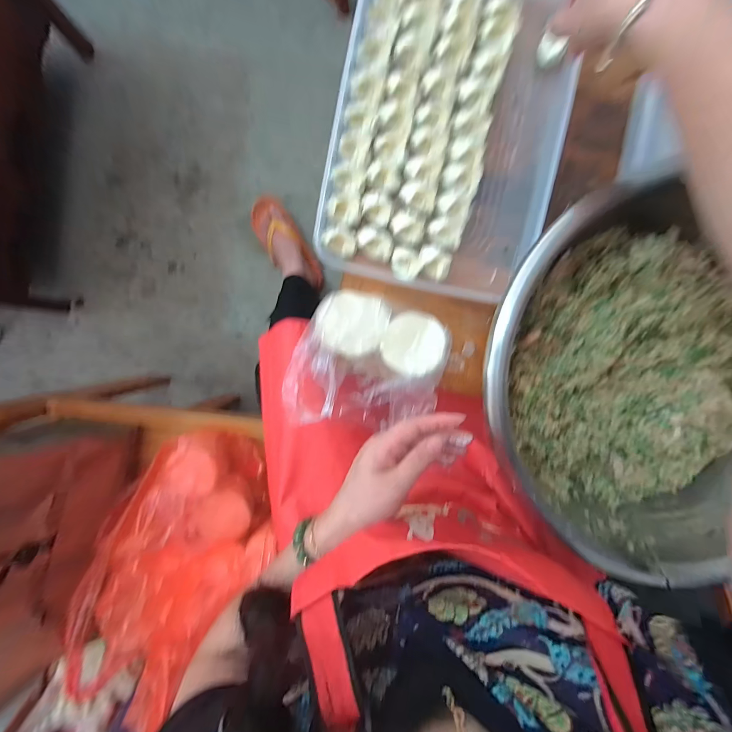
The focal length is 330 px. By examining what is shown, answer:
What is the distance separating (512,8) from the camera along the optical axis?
1.189 feet

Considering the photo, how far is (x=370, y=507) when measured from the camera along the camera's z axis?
0.27m

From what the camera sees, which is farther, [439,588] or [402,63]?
[402,63]

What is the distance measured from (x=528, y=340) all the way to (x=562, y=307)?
4.7cm

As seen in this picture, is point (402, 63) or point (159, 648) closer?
point (402, 63)

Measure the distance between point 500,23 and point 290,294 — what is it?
565mm

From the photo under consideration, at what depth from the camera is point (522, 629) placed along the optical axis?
0.652 ft

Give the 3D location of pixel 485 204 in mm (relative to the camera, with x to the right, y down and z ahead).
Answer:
(149, -202, 406)

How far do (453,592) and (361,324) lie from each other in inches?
10.15

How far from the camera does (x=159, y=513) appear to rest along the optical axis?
1.391 feet

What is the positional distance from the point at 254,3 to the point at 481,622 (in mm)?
1353

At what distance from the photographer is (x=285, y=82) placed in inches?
35.16

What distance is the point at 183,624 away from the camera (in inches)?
17.74

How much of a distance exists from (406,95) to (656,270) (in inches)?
12.94

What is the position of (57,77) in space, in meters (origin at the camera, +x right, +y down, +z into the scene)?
(-0.715, -0.668, 0.757)

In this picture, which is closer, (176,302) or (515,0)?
(515,0)

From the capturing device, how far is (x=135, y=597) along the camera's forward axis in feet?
1.30

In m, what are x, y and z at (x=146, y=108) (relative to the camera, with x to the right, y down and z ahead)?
(-0.567, -0.665, 0.843)

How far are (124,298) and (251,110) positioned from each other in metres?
0.62

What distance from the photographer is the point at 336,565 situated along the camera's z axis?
0.761 ft

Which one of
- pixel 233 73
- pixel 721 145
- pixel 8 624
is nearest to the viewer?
pixel 721 145

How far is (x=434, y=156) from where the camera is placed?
37.9 centimetres

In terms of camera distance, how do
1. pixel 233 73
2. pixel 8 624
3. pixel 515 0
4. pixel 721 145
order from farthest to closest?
pixel 233 73 → pixel 8 624 → pixel 515 0 → pixel 721 145
